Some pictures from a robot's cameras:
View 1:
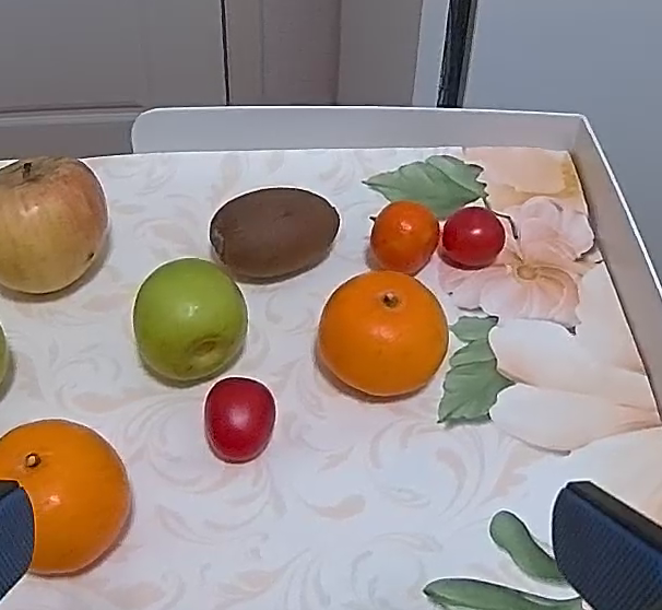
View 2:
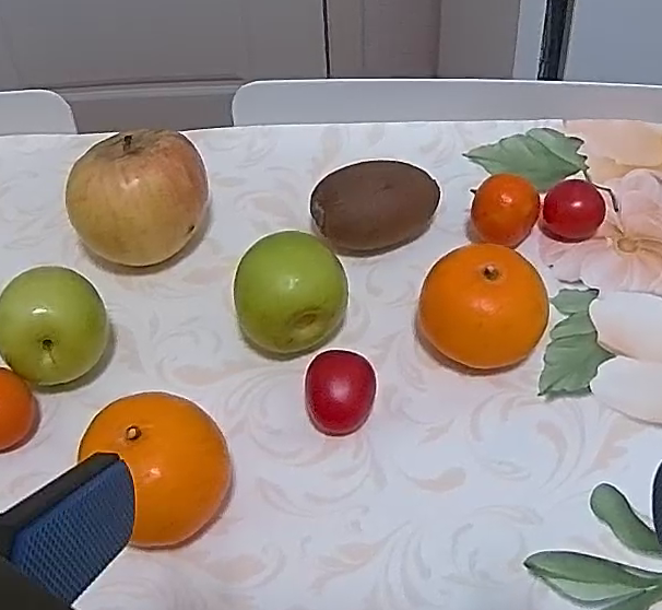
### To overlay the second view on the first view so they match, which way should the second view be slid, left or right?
left

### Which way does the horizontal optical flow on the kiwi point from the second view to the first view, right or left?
left

